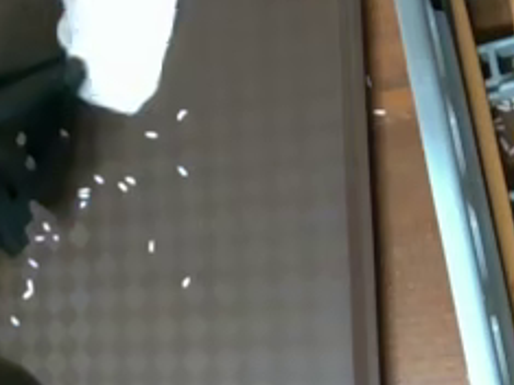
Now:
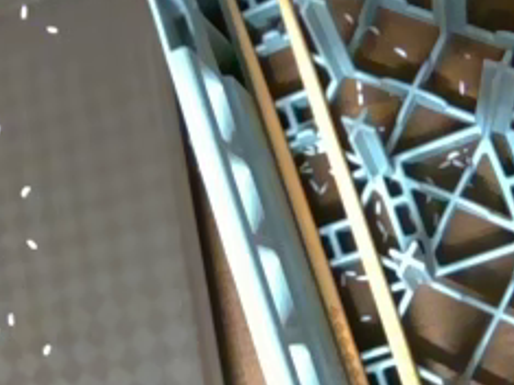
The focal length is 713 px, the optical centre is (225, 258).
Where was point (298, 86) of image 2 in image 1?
[506, 32]
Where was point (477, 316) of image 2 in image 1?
out of view
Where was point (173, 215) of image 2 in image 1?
[341, 158]
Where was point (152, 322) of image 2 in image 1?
[302, 269]
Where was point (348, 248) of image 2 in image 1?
out of view
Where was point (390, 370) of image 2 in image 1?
out of view
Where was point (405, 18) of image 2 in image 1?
out of view
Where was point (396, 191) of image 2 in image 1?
out of view
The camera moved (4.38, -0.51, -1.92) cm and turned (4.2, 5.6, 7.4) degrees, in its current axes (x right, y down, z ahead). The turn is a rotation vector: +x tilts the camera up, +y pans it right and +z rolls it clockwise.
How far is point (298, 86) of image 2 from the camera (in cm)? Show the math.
In image 1: (506, 32)
Lens distortion: small
Corrected for the turn = (506, 32) rotated by (-4.2, -5.6, -7.4) degrees = (397, 66)
Disparity in x = 397 − 298 = 99 px
Pixels from centre = 397 − 225 = 172 px
Depth = (focal length × move right − pixels from centre × move ahead) / disparity = (713 × 4.38 − 172 × (-1.92)) / 99 = (3122.94 − (-330.24)) / 99 = 3453.18 / 99 = 34.9 cm
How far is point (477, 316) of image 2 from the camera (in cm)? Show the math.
In image 1: out of view, so can't triangulate
Estimated depth ≈ 32.0 cm
